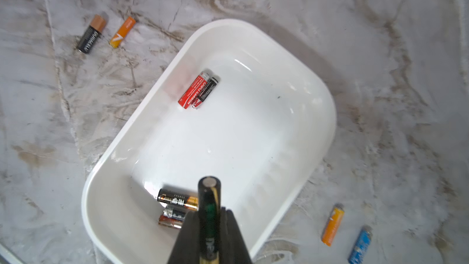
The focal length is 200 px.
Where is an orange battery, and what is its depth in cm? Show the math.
Location: (129, 23)
Endpoints: (112, 45), (133, 18)
Size in pixels = √((133 - 112)² + (45 - 18)²) = 34 px
Physical size ≈ 4.2 cm
Depth = focal length × physical size / size in pixels = 200 × 4.2 / 34 = 24.7 cm
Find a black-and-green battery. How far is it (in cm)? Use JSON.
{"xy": [209, 183], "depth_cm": 8.5}
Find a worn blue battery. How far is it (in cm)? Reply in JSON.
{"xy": [364, 239], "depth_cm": 23.4}
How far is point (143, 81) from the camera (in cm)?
25.7
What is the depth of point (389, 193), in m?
0.243
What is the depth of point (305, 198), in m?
0.246
